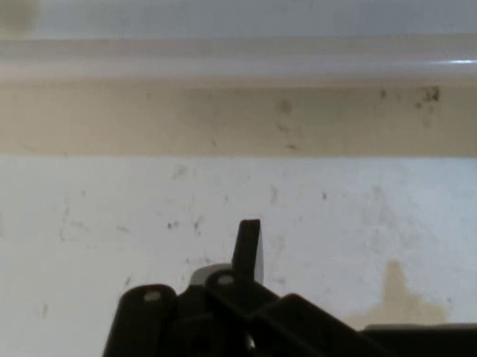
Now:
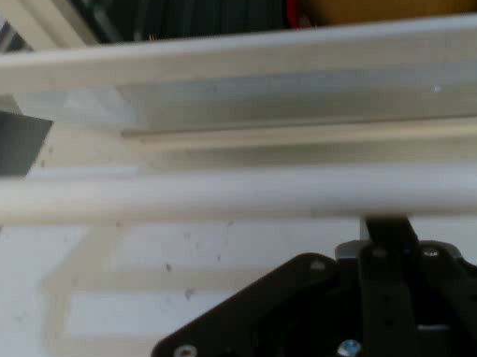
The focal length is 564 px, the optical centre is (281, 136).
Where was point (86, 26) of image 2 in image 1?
out of view
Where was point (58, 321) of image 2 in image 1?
out of view
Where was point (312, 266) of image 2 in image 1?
on the gripper
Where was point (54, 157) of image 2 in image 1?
out of view
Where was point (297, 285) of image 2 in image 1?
on the gripper
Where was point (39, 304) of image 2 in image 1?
out of view
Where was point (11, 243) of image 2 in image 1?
out of view
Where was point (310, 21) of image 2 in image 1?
out of view
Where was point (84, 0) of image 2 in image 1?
out of view
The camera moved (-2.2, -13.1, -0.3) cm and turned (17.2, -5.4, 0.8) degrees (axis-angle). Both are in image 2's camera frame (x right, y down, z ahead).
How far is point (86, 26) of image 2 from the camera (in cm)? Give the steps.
In image 1: out of view, so can't triangulate
Depth by eye ≈ 35.8 cm
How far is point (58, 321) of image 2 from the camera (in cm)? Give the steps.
In image 1: out of view, so can't triangulate
Depth by eye ≈ 42.7 cm
